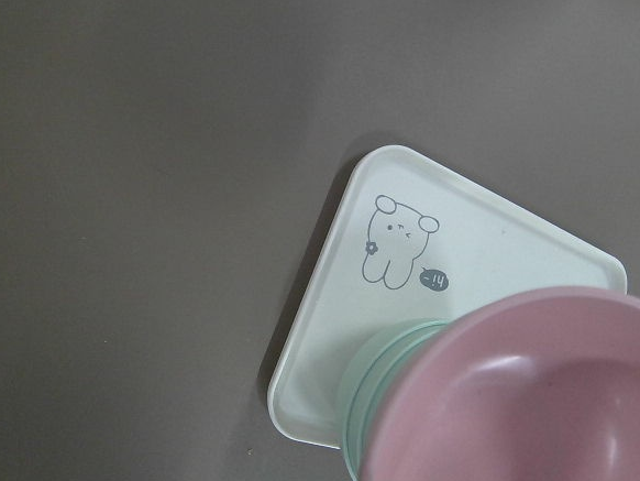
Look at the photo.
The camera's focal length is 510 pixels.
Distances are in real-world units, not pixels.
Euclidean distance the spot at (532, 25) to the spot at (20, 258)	40 cm
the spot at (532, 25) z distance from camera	40 cm
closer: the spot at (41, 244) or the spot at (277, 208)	The spot at (41, 244)
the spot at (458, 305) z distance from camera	41 cm
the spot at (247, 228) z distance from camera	34 cm
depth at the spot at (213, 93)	32 cm
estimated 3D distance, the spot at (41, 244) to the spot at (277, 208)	14 cm
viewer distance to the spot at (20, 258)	29 cm
